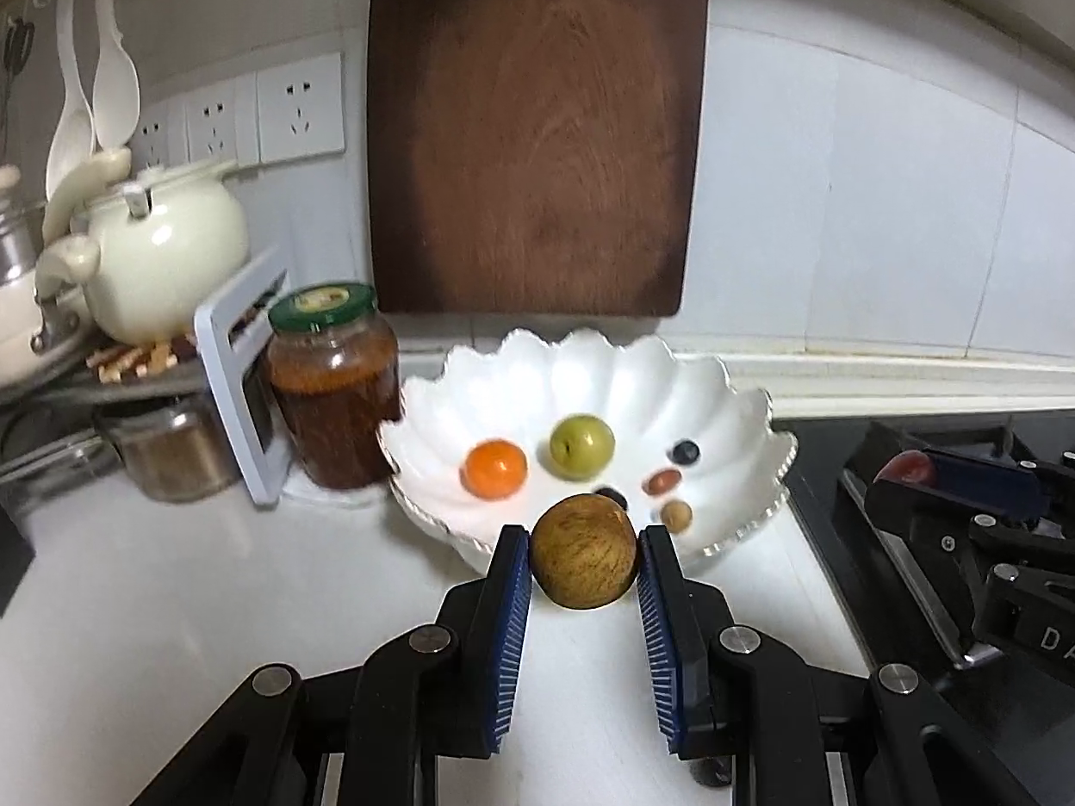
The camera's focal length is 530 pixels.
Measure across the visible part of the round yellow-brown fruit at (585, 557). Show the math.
Actual size ≈ 2.6 cm
Opposite edges: (571, 496), (597, 608)
Size in the image = √((597 - 571)² + (608 - 496)²) = 115 px
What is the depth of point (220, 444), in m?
0.35
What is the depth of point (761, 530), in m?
0.37
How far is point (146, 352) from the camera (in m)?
0.30
